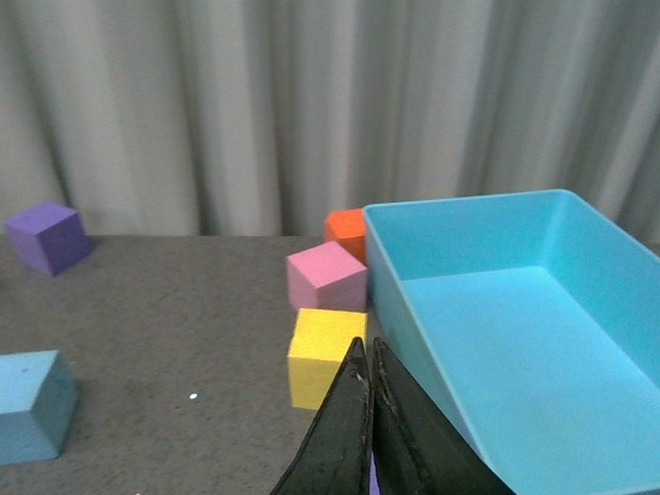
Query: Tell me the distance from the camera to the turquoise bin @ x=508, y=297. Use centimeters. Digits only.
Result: 54.1
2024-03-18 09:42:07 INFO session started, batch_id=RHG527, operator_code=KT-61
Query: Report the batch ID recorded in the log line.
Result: RHG527
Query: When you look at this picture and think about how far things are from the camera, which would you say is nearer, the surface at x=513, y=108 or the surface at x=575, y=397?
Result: surface at x=575, y=397
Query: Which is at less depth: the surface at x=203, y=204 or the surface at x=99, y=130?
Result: surface at x=99, y=130
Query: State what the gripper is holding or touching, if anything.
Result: Nothing clearly visible; the fingers look closed
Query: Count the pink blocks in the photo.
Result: There is one pink block.
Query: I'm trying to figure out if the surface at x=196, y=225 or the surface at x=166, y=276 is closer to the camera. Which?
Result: surface at x=166, y=276
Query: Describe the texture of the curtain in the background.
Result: Soft vertical folds
